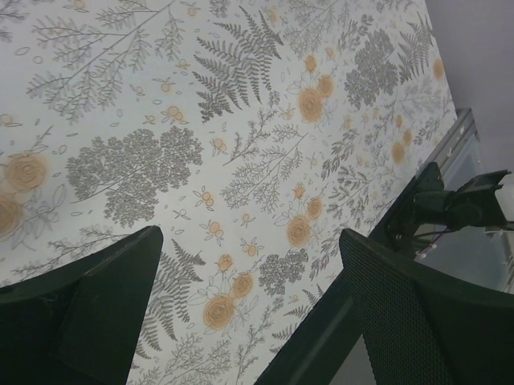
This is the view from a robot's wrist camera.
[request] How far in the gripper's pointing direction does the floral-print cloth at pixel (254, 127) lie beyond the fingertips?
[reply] 222 mm
